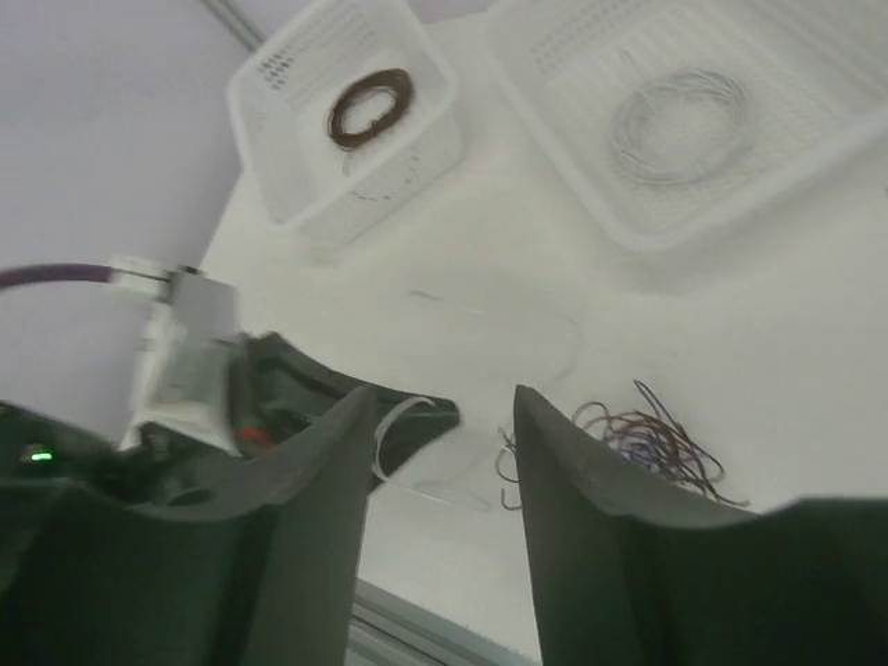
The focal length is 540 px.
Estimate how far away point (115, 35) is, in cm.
74.0
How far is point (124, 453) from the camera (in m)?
0.235
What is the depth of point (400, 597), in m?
0.478
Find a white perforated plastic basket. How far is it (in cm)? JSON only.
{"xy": [375, 183], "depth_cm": 58.6}
